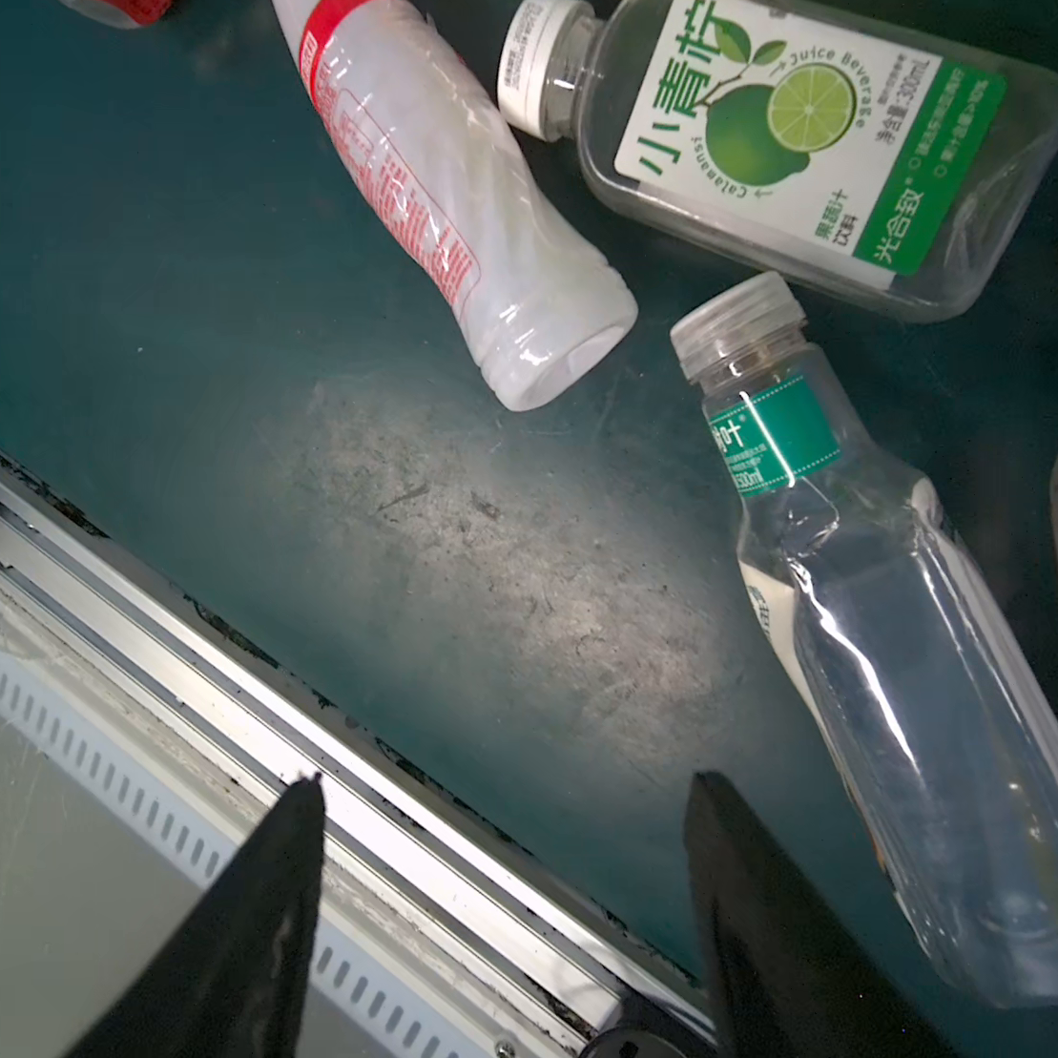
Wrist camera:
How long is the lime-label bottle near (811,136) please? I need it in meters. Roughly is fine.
0.15 meters.
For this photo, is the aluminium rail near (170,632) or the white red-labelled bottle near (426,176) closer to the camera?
The white red-labelled bottle.
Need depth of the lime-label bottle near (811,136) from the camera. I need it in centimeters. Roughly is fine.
18 centimeters.
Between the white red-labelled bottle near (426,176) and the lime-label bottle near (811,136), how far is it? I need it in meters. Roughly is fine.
0.11 meters.
